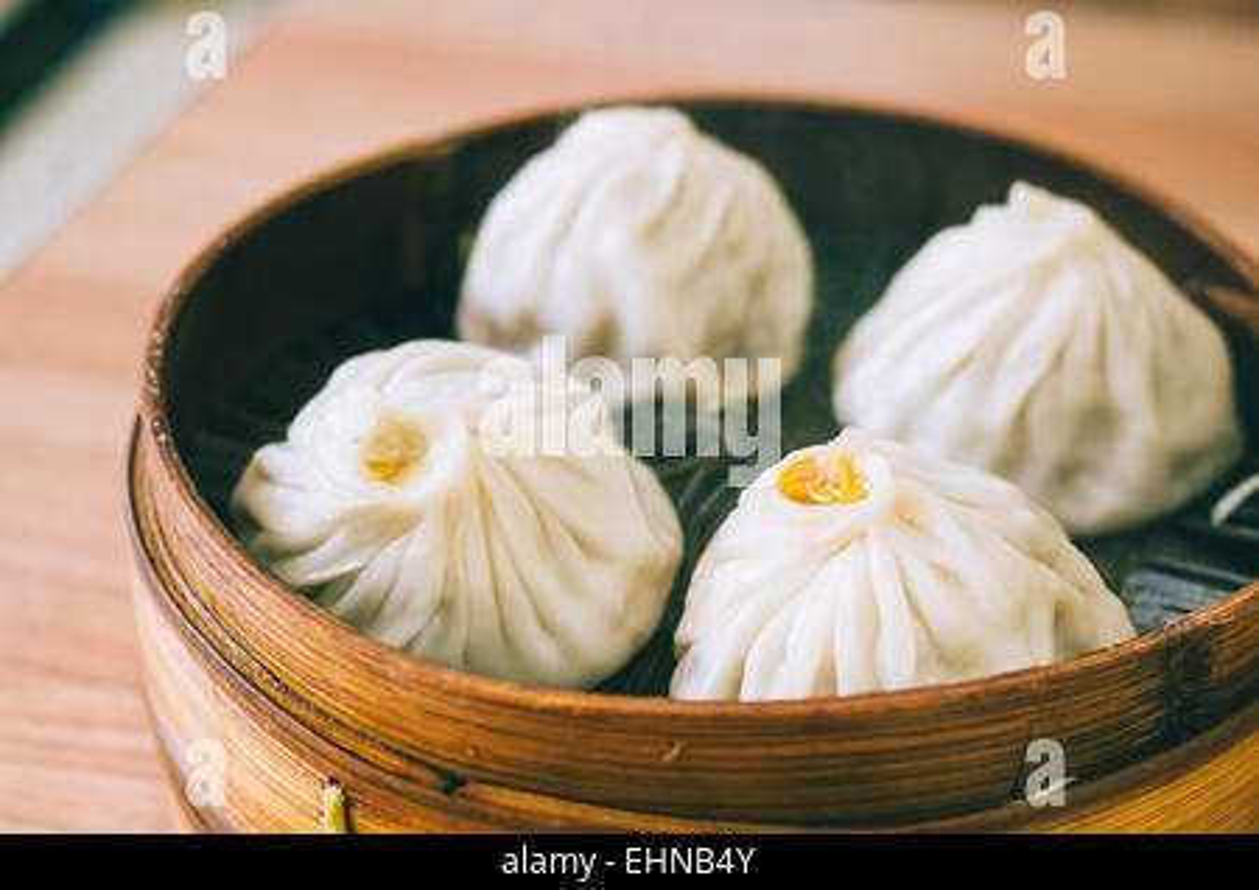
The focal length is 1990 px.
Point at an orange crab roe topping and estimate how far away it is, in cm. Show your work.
Pixel: (823, 479)
Edges: (779, 479), (868, 482)
Apparent size = √((868 - 779)² + (482 - 479)²) = 89 px
Physical size ≈ 1.2 cm
Distance from the camera = focal length · physical size / apparent size = 1990 · 1.2 / 89 = 26.8 cm
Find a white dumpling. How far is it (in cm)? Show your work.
Pixel: (885, 580)
Edges: (689, 597), (1092, 569)
Apparent size = √((1092 - 689)² + (597 - 569)²) = 404 px
Physical size ≈ 5.3 cm
Distance from the camera = focal length · physical size / apparent size = 1990 · 5.3 / 404 = 26.1 cm
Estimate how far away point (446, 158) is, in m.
0.348
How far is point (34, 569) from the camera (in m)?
0.332
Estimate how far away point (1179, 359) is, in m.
0.318
